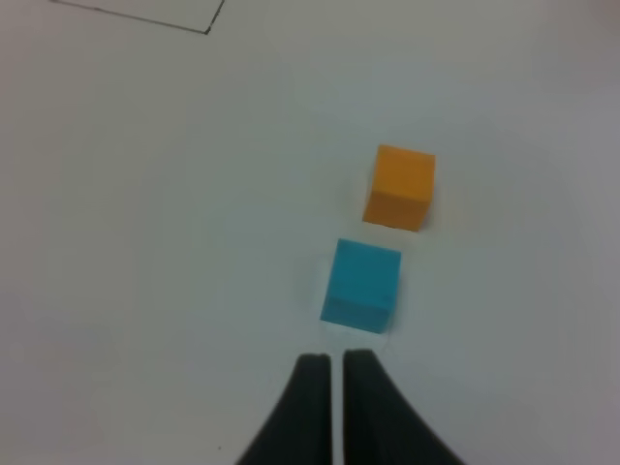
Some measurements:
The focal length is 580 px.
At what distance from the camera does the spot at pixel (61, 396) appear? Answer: 32.7 centimeters
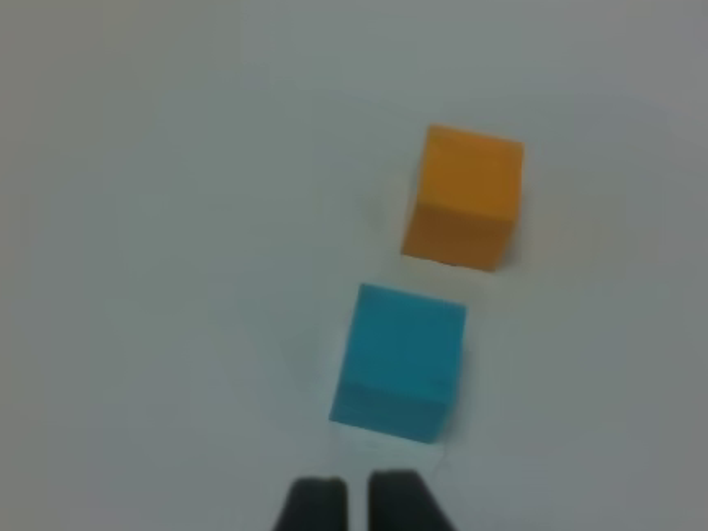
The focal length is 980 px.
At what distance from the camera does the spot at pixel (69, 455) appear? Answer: 34.6 centimeters
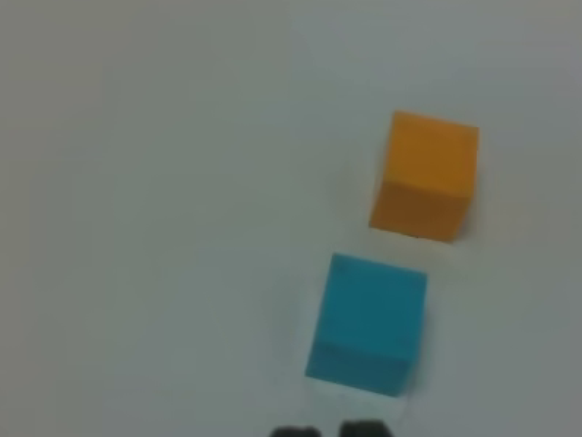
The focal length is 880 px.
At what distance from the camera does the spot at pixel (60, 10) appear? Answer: 47.8 centimeters
